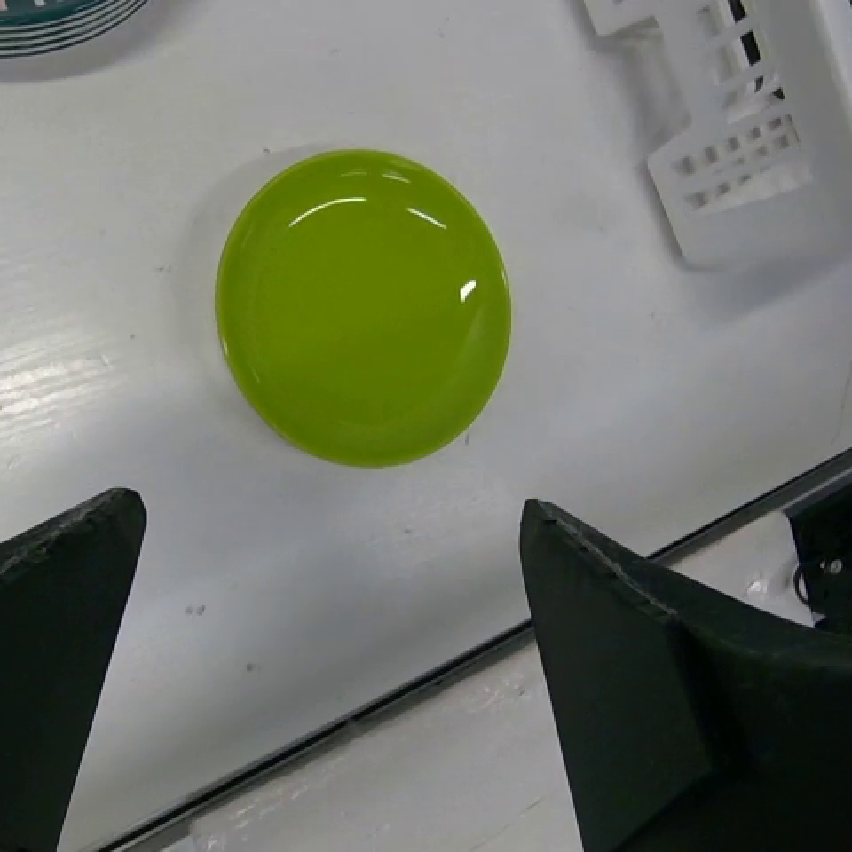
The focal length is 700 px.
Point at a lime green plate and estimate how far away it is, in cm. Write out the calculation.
Pixel: (366, 306)
Endpoints: (362, 149), (362, 467)
Span in the image = 467 - 149 = 318 px
Real span ≈ 15.1 cm
Depth = focal length × real span / span in the image = 700 × 15.1 / 318 = 33.2 cm
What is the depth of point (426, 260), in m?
0.352
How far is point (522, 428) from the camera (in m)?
0.386
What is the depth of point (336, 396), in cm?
34.1
